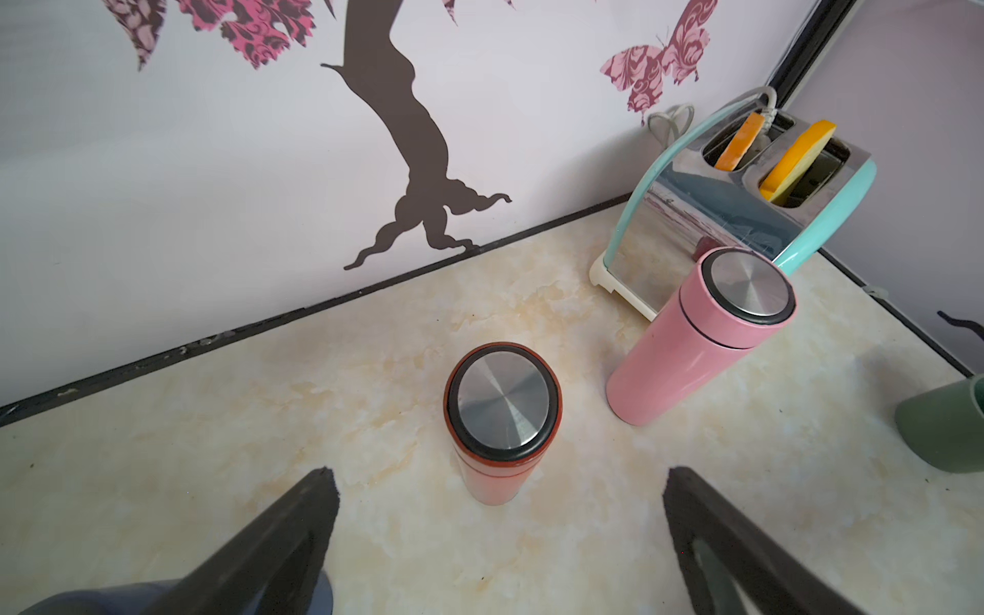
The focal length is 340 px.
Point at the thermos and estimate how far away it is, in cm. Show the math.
Location: (503, 421)
Endpoints: (451, 437), (562, 403)
Span in pixels = sqrt((562 - 451)^2 + (437 - 403)^2) = 116 px
Real span ≈ 5.9 cm
Distance from the camera = focal length * real span / span in pixels = 340 * 5.9 / 116 = 17.3 cm
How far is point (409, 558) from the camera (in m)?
0.319
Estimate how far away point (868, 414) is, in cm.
40.5
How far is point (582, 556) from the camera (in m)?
0.325
